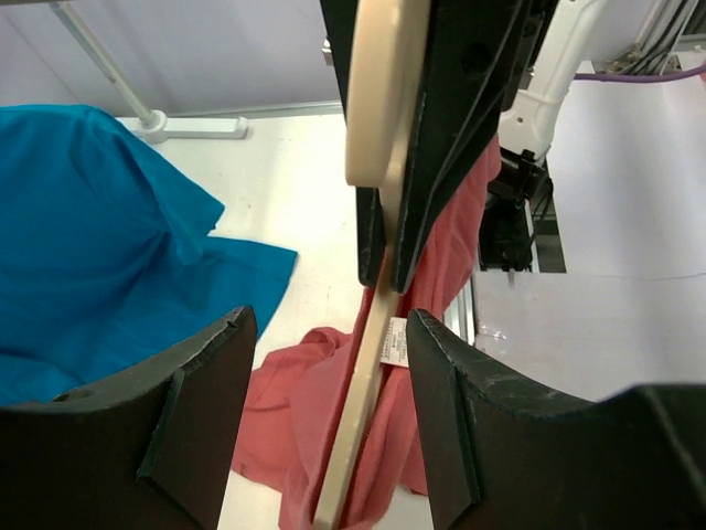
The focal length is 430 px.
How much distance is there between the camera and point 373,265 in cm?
15.3

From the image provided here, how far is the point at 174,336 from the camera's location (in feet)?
2.012

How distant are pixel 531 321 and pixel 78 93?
0.923 meters

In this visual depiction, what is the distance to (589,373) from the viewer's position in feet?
1.728

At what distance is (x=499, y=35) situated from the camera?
4.17 inches

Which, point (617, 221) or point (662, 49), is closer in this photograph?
point (617, 221)

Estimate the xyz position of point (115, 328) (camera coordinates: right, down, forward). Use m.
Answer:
(-0.338, 0.087, 0.634)

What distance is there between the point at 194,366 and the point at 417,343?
0.062 meters

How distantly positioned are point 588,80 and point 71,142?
767 mm

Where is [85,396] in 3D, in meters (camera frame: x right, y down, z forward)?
(-0.045, 0.022, 0.075)

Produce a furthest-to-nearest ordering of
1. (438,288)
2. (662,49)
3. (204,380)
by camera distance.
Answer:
(662,49) > (438,288) > (204,380)

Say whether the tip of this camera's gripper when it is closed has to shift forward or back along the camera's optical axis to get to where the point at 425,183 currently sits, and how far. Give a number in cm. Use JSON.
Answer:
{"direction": "back", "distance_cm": 1.8}

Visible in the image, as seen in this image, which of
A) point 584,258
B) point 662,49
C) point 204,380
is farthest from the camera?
point 662,49

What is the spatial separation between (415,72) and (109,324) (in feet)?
2.141

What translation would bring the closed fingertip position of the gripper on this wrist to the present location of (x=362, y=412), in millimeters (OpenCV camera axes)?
(11, 31, -4)

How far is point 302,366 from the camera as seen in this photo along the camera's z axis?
0.564m

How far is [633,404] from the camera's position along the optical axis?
0.036m

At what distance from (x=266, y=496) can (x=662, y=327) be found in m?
0.534

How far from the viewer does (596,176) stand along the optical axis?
2.121 feet

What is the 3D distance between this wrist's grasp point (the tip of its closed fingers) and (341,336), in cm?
42.2

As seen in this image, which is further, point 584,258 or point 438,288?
point 584,258

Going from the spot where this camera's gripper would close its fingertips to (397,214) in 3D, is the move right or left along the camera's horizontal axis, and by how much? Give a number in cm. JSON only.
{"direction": "right", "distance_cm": 2.2}

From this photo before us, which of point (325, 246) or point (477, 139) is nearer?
point (477, 139)

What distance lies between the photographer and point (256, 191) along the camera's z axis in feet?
2.355

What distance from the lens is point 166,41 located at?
2.414 ft

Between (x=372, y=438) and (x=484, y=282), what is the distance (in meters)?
0.478

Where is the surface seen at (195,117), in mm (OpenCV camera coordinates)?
(-290, -295, 840)
